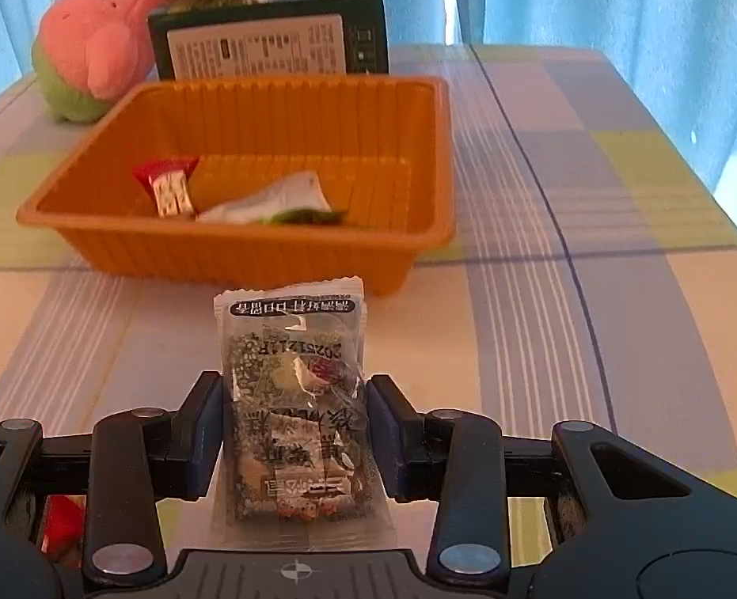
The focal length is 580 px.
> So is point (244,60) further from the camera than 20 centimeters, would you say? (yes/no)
yes
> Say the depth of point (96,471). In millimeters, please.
Around 74 millimeters.
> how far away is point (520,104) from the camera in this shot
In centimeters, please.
The camera is 54.6 centimeters from point (520,104).
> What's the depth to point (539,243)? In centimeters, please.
Around 39.8 centimeters.
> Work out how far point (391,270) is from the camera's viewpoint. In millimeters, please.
Approximately 337 millimeters.
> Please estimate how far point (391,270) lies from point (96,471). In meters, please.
0.271 meters or so.
